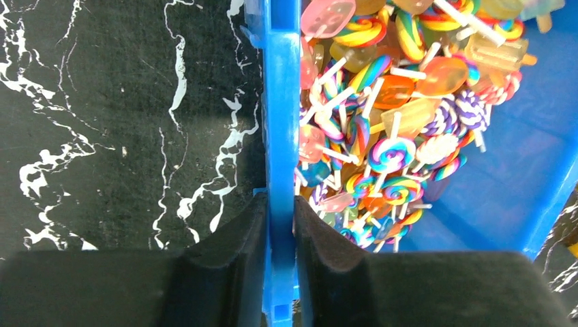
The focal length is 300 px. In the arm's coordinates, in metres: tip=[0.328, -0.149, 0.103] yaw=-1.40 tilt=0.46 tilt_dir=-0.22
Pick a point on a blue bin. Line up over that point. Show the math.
Blue bin: pixel (496, 209)
Going straight down, the gripper lands at: (279, 201)
Gap right in the picture ≈ 0.133 m
Gap up in the picture ≈ -0.019 m
Picture right, in the arm's axes = (cos(yaw), sin(yaw)) = (cos(-1.40), sin(-1.40)) = (0.170, -0.985)
Picture up, in the arm's axes = (-sin(yaw), cos(yaw)) = (0.985, 0.170)
Move = gap right × picture right + gap up × picture up = 0.133 × (0.170, -0.985) + (-0.019) × (0.985, 0.170) = (0.004, -0.134) m
New position = tip + move = (0.328, -0.149) + (0.004, -0.134) = (0.332, -0.283) m
Length of the move = √(0.004² + (-0.134)²) = 0.134 m
Lined up already (within 0.02 m)? 0.134 ≥ 0.02, so no
